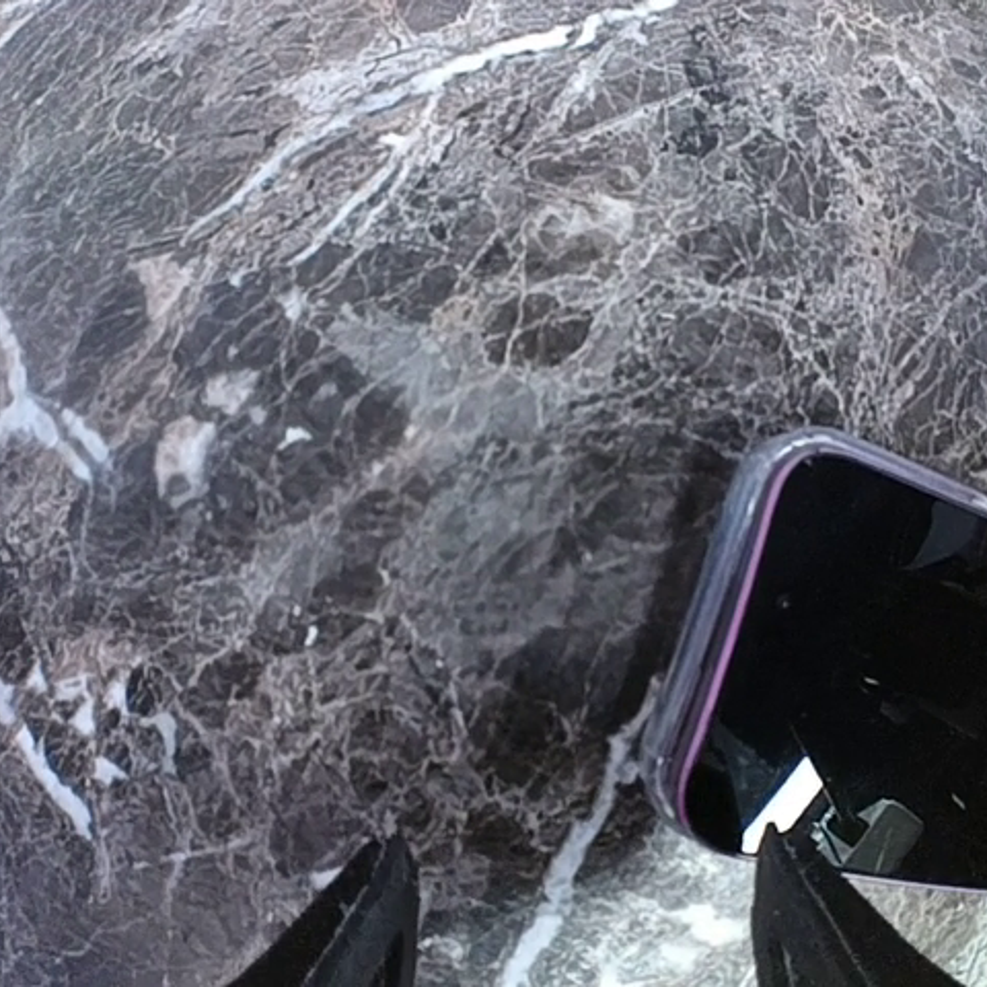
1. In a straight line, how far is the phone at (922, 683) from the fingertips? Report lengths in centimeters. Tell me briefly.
6.5 centimetres.
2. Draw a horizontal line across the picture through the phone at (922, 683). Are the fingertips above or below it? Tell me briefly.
The fingertips appear below the phone at (922, 683) in the picture.
